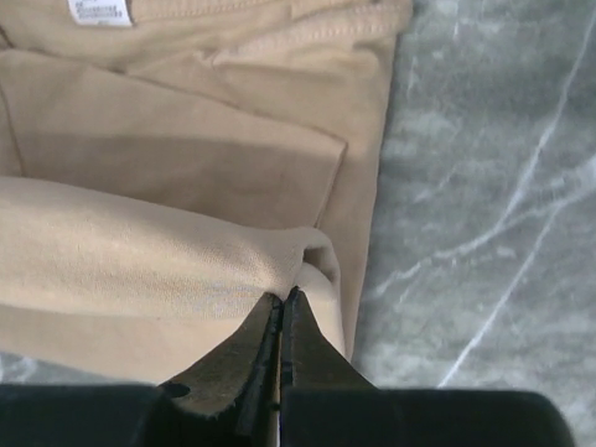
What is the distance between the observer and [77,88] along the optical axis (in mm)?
255

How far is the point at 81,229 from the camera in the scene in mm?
158

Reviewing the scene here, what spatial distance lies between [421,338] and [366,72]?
0.485 feet

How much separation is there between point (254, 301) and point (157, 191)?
0.13 metres

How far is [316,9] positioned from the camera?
0.671ft

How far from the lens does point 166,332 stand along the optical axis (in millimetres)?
266

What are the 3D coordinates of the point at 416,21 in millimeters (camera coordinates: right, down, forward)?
(50, -85, 206)

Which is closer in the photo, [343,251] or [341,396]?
[341,396]

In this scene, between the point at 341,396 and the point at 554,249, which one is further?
the point at 554,249

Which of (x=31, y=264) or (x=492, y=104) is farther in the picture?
(x=492, y=104)

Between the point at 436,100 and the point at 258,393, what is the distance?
0.18 meters

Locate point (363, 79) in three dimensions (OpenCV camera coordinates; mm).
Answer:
(28, -61, 209)

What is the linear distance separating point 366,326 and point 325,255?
4.01 inches

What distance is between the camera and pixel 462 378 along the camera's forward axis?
27.3 cm

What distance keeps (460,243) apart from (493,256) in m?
0.02

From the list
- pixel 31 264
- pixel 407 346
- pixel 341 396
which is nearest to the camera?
pixel 341 396

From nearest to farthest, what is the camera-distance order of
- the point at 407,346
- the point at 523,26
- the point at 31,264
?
the point at 31,264
the point at 523,26
the point at 407,346

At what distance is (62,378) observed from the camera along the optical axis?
35.4 cm

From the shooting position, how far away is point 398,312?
265 millimetres

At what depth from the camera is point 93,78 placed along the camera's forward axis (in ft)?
0.82

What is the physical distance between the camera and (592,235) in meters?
0.22

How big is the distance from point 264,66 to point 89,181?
0.395 ft

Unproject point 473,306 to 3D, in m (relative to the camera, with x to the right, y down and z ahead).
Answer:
(0.093, 0.044, 0.253)
